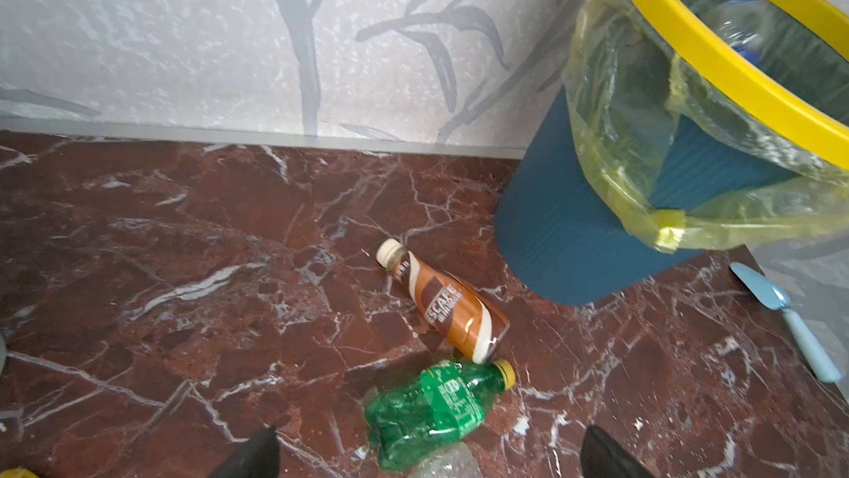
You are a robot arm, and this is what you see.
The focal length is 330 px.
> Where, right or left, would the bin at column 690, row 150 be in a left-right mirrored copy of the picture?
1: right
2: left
2
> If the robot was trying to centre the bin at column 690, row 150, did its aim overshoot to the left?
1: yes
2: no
1
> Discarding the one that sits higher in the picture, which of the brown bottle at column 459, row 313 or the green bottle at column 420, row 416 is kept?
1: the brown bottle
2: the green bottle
2
